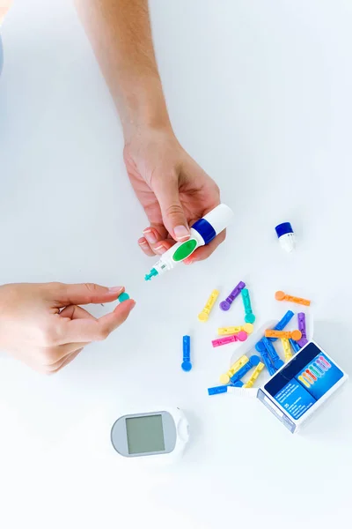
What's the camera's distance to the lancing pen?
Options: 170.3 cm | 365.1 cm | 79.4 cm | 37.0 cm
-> 79.4 cm
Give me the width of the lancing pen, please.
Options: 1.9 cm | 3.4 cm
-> 1.9 cm
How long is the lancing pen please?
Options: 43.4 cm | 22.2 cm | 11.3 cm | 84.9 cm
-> 11.3 cm
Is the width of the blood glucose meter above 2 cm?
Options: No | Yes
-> Yes
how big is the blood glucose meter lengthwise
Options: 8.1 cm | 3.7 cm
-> 8.1 cm
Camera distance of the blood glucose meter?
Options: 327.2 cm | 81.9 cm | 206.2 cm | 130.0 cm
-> 81.9 cm
